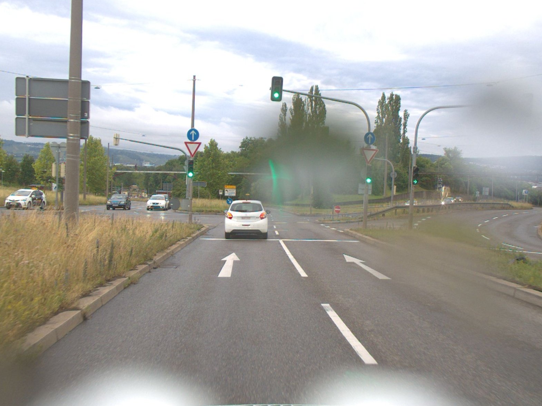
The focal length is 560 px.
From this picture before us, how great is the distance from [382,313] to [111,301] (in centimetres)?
395

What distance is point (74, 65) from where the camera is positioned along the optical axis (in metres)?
14.7

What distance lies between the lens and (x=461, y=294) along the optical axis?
9.49m

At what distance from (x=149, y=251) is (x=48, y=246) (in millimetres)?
2957

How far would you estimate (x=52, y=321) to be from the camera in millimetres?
6187

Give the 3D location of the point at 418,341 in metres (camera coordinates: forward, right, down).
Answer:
(6.25, 1.64, 1.47)

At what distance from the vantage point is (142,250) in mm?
12578

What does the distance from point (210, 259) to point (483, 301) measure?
733 centimetres

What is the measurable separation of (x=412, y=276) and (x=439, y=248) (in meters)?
4.96

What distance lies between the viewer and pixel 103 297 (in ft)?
26.0

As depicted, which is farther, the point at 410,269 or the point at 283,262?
the point at 283,262

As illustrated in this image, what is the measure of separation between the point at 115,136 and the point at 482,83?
30198 mm

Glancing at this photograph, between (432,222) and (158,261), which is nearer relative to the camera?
(158,261)

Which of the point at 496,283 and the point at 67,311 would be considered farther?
the point at 496,283

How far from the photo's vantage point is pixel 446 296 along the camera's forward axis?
30.1ft

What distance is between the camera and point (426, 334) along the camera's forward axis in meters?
6.55

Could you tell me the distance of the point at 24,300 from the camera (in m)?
6.17

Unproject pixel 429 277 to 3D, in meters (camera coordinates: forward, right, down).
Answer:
(11.34, 3.19, 1.45)

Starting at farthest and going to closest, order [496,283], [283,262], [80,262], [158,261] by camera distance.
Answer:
[283,262]
[158,261]
[496,283]
[80,262]

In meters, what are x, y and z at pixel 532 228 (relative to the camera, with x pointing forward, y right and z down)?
(42.44, 19.68, 1.86)

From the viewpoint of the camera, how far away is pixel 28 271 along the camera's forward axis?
7.39 metres

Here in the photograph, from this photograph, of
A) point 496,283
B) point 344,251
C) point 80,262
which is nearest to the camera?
point 80,262

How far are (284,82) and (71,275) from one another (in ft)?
59.3
